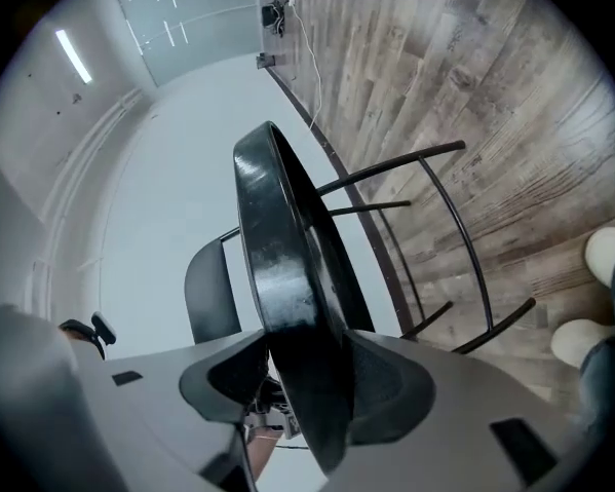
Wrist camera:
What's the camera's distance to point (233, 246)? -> 0.760 meters
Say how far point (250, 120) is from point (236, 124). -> 0.125 meters
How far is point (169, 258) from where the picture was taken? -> 0.728 meters
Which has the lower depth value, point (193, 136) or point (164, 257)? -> Point (164, 257)
